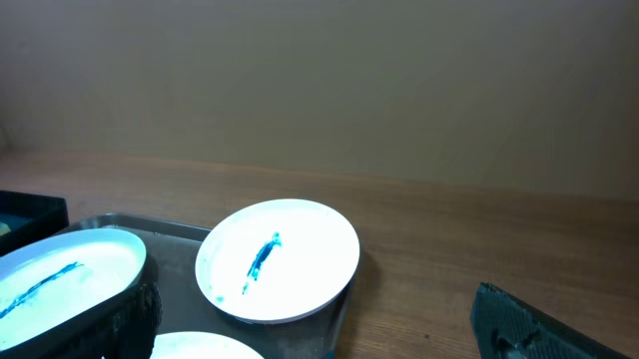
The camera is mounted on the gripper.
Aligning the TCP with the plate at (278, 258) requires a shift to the left.
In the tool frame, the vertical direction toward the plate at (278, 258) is down.
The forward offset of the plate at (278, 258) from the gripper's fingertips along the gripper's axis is 232 millimeters.
